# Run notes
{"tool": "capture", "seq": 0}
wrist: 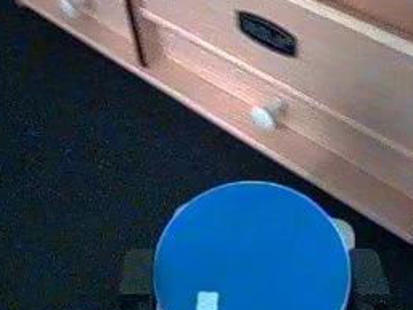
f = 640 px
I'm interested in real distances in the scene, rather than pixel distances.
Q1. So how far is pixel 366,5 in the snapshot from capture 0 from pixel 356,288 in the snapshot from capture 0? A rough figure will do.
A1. roughly 7 inches

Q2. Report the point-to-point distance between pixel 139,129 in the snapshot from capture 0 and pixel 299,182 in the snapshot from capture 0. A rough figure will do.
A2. roughly 3 inches

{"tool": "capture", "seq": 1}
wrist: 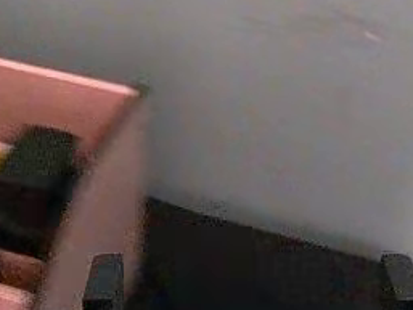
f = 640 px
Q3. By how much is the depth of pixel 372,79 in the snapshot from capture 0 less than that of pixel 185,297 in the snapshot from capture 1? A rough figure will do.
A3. 7 inches

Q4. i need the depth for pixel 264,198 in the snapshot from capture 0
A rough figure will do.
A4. roughly 6 inches

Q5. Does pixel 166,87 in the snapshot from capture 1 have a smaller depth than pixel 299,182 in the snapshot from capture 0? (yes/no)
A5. no

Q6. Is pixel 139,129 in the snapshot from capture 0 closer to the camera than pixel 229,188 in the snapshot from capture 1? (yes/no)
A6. yes

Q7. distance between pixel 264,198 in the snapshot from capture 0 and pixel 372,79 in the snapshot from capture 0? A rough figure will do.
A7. roughly 3 inches

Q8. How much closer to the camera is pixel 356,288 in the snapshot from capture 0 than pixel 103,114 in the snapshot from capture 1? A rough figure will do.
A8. 7 inches

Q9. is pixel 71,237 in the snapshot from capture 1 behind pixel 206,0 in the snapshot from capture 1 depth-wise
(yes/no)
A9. no

